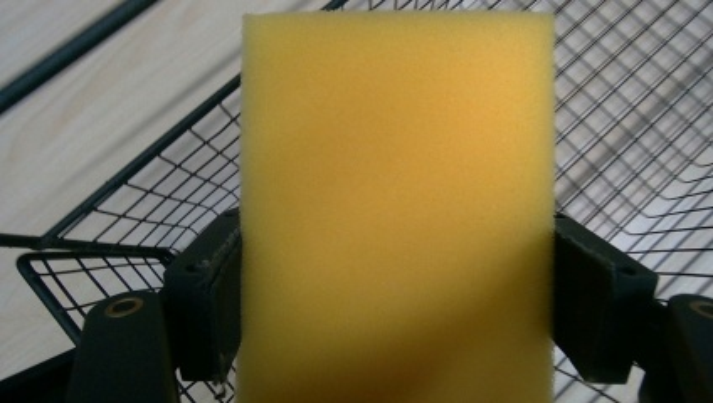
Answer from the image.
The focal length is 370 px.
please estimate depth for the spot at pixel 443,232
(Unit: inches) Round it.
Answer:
3 in
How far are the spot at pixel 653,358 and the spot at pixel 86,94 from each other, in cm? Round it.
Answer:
25 cm
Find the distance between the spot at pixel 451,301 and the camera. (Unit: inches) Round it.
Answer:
3 in
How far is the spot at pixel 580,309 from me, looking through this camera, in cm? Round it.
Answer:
7 cm
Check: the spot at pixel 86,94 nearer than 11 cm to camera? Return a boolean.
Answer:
False
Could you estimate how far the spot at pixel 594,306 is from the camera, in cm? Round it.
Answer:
7 cm
